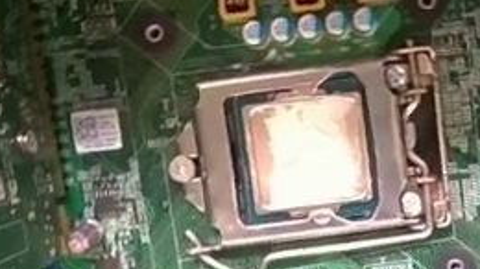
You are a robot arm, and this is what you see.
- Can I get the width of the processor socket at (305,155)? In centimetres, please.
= 4.6
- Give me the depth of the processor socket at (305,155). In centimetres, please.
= 19.9
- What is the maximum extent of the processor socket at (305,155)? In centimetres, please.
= 7.4
